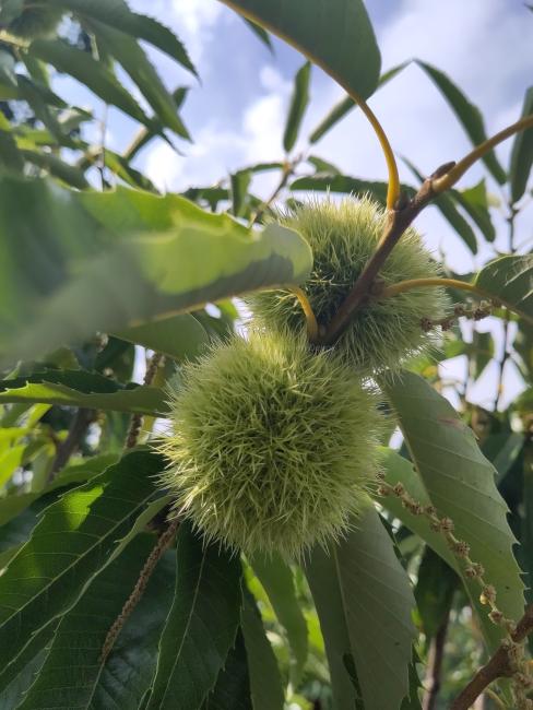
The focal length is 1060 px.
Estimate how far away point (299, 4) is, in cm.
30.6
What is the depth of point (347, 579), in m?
0.37
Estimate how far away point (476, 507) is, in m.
0.35
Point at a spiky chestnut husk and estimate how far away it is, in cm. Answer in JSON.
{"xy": [270, 444], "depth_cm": 32.5}
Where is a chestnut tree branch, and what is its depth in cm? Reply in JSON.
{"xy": [382, 252], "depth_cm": 31.7}
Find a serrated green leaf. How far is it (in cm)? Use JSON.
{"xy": [460, 484], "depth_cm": 35.7}
